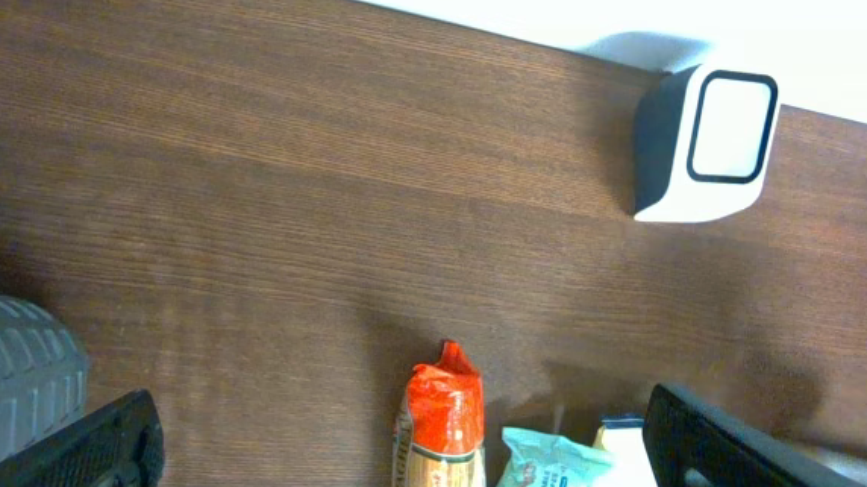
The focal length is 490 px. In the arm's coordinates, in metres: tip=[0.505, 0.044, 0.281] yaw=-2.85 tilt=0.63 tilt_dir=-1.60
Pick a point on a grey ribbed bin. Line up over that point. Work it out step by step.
Grey ribbed bin: at (2, 355)
Going straight down, the gripper lands at: (320, 335)
Error right in the image ≈ -0.156 m
Error up in the image ≈ -0.003 m
Image right, in the arm's axes = (cos(yaw), sin(yaw)) = (cos(-2.85), sin(-2.85)) = (-0.958, -0.287)
Image up, in the arm's axes = (-sin(yaw), cos(yaw)) = (0.287, -0.958)
Move = error right × image right + error up × image up = -0.156 × (-0.958, -0.287) + (-0.003) × (0.287, -0.958) = (0.149, 0.048) m
Target = tip + move = (0.505, 0.044) + (0.149, 0.048) = (0.654, 0.092) m
Length of the move = √(0.149² + 0.048²) = 0.157 m
Lined up to begin with (within 0.02 m)? 0.157 ≥ 0.02, so no
